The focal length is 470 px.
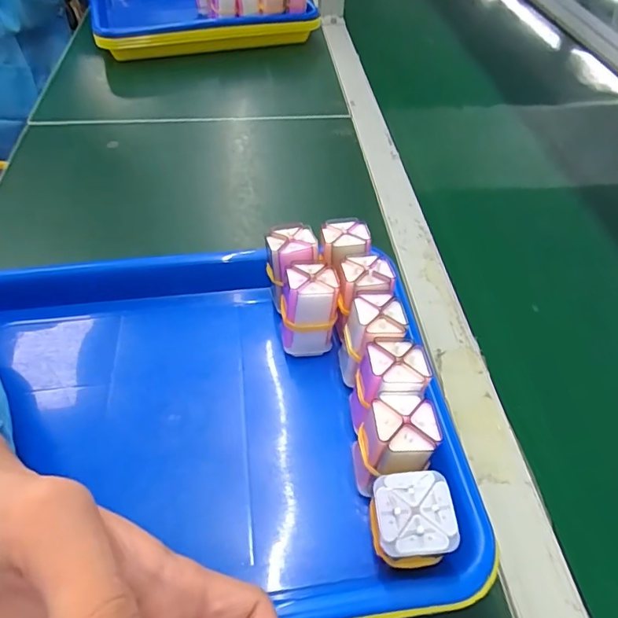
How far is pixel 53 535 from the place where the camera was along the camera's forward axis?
0.127 metres

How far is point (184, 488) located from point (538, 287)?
1.185ft

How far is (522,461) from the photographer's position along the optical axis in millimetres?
314

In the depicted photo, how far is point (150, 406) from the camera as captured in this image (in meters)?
0.313

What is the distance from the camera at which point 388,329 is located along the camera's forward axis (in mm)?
274

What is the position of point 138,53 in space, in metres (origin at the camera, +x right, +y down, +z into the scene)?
(-0.251, -0.376, 0.690)

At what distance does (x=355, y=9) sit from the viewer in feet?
2.707

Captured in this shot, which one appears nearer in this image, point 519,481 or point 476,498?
point 476,498

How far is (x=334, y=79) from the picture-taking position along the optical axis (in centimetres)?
64.0

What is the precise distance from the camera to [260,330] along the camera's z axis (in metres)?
0.342

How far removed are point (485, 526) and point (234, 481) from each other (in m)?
0.138

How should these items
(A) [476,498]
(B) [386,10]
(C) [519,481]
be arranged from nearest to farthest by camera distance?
(A) [476,498] → (C) [519,481] → (B) [386,10]

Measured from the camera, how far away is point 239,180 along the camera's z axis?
0.508m

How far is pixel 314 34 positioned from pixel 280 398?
2.090 ft

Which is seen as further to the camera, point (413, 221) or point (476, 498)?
point (413, 221)

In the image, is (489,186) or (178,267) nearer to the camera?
(178,267)

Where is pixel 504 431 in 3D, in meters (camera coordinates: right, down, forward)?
(0.136, 0.085, 0.327)

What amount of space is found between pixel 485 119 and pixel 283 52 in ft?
1.103

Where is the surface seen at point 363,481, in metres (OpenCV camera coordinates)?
(0.031, 0.098, 0.267)

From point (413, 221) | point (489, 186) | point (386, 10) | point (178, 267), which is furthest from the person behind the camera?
point (386, 10)

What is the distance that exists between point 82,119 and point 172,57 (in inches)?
8.22

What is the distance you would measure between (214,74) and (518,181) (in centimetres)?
45.8

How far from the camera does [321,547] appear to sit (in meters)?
0.252
